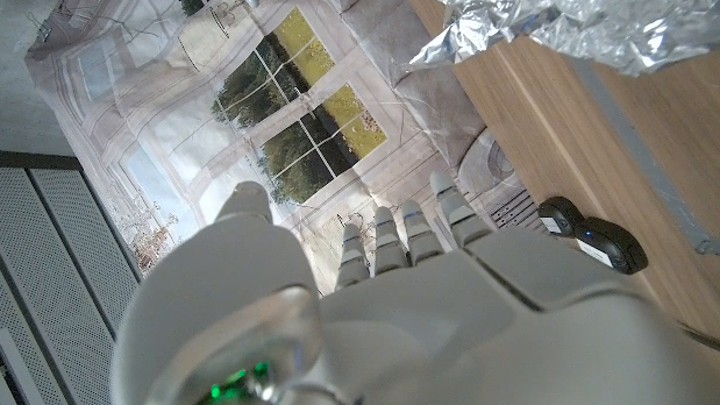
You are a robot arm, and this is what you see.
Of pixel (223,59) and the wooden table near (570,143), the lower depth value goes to the wooden table near (570,143).
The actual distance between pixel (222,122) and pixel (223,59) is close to 14.9 centimeters.
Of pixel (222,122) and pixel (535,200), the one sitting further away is pixel (222,122).
